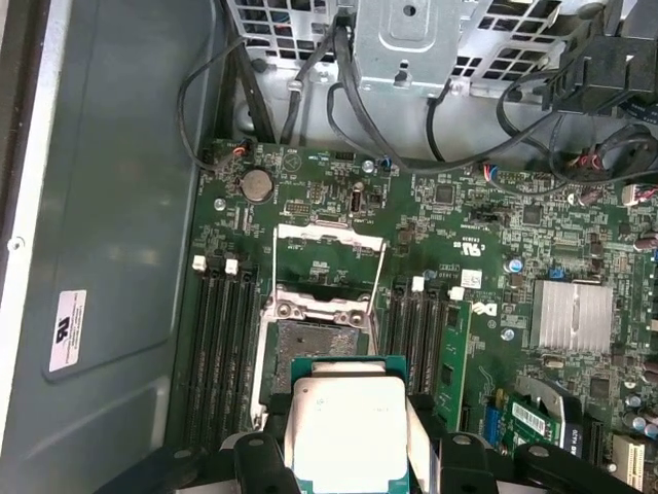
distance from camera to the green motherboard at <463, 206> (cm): 26.7
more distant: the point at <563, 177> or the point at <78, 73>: point at <563, 177>
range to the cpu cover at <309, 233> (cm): 26.7
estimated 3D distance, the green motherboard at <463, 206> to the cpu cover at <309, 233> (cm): 10.2
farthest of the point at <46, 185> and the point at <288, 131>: point at <288, 131>
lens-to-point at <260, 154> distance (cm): 27.2
